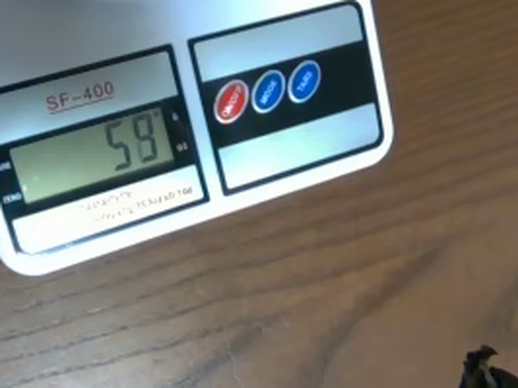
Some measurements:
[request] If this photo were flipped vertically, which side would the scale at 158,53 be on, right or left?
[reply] left
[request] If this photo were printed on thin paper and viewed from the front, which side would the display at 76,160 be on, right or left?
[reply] left
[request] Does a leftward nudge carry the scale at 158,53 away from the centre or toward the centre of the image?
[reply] away from the centre
